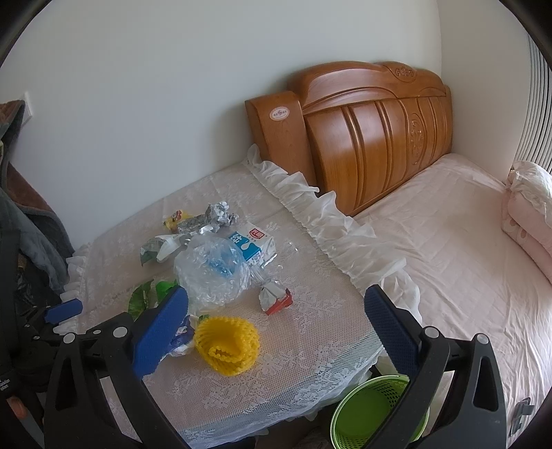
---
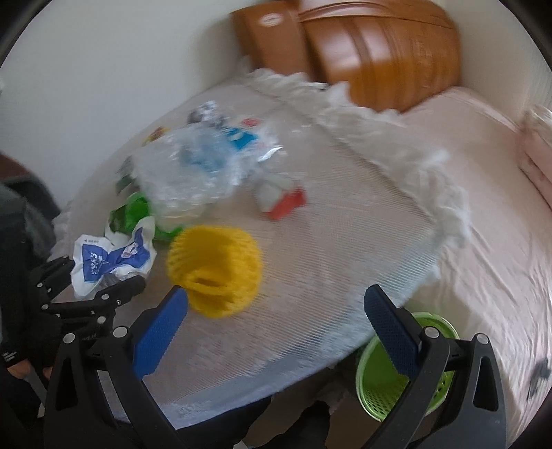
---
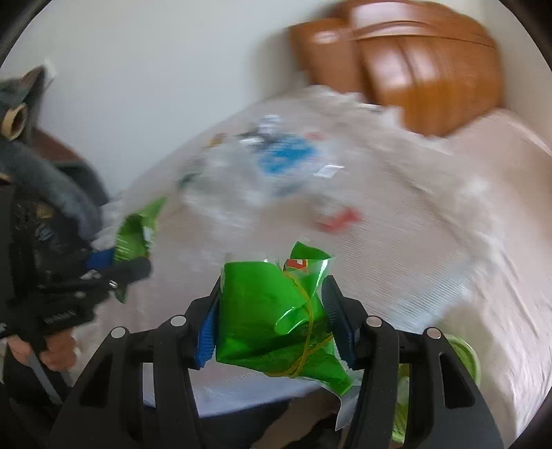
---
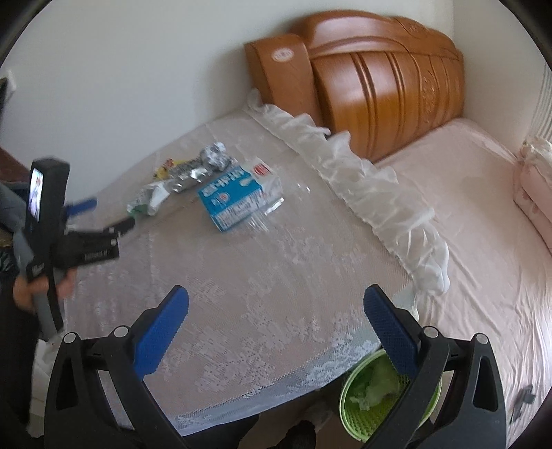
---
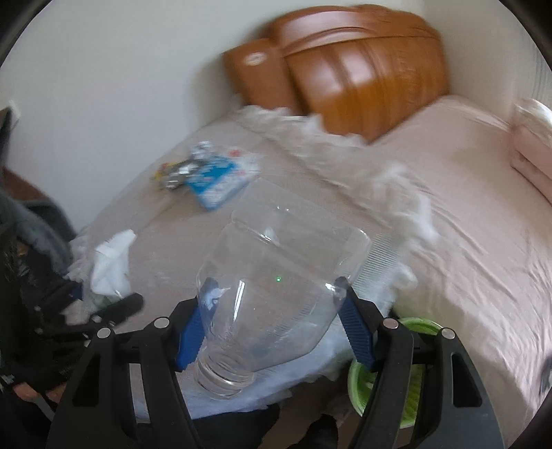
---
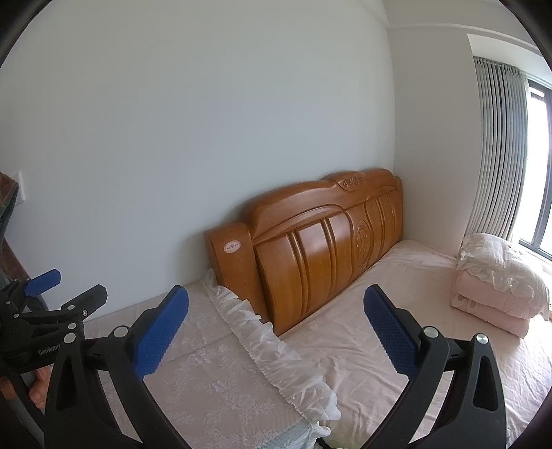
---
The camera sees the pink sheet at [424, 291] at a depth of 97.8 cm.
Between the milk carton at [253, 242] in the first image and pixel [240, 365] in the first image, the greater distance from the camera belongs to the milk carton at [253, 242] in the first image.
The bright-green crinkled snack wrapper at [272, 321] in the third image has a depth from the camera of 8.2 cm.
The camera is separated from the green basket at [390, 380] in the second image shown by 46.1 cm.
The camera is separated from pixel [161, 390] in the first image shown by 21.4 cm.
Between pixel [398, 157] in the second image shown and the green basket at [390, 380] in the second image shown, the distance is 64.7 cm.
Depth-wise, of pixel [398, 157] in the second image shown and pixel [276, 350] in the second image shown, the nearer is pixel [276, 350] in the second image shown.
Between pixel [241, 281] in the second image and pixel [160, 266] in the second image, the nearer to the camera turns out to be pixel [241, 281] in the second image.
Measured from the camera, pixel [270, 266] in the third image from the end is 25.4 cm away.
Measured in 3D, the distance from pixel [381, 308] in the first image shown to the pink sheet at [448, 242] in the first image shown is 86.0 cm.
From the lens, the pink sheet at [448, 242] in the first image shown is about 65.1 cm away.
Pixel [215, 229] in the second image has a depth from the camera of 17.7 cm.
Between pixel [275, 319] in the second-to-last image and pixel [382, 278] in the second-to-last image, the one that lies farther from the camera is pixel [382, 278] in the second-to-last image.
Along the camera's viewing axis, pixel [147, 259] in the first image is 37.7 cm out.
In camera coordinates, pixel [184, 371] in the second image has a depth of 15.9 cm.
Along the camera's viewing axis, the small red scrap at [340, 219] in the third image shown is 20.9 cm out.
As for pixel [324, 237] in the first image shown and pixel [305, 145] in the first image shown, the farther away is pixel [305, 145] in the first image shown.
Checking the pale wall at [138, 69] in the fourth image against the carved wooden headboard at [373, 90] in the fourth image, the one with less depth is the pale wall.
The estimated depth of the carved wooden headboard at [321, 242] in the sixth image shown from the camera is 89.2 cm.
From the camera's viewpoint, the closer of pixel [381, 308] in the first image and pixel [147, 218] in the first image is pixel [381, 308] in the first image.
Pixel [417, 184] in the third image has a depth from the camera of 22.5 cm.
